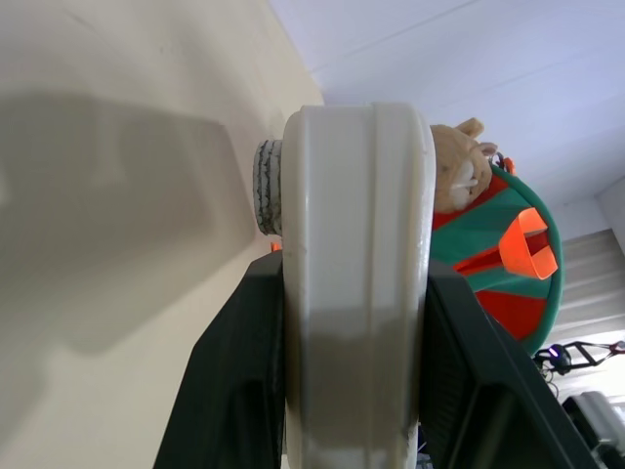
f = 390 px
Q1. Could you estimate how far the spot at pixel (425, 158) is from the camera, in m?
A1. 0.070m

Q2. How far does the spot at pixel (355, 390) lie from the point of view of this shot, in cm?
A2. 7.3cm

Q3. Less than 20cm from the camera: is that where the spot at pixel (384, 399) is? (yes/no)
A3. Yes

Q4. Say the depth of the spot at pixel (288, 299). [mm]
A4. 72mm

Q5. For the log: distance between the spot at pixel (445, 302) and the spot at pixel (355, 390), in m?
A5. 0.024m

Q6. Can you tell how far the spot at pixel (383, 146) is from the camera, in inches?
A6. 2.7in

